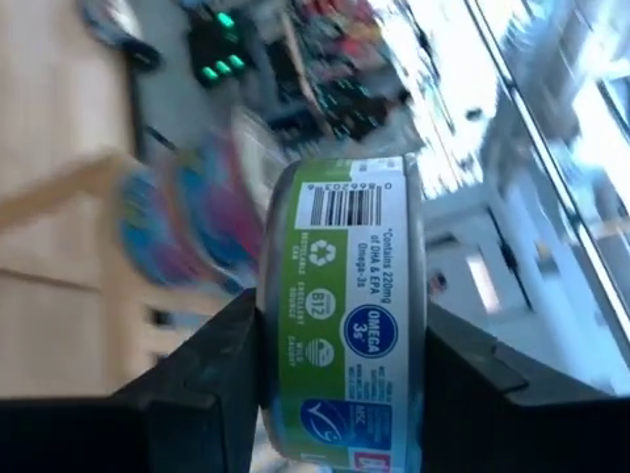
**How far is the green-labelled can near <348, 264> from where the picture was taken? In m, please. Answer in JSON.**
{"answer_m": 0.083}

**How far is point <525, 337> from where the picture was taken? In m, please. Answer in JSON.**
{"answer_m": 3.765}

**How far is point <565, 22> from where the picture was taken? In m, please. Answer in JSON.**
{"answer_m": 3.199}

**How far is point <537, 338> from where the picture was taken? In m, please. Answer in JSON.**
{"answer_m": 3.741}

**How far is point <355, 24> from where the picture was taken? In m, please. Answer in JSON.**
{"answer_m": 3.734}

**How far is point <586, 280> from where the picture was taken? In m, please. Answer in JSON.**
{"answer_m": 3.651}

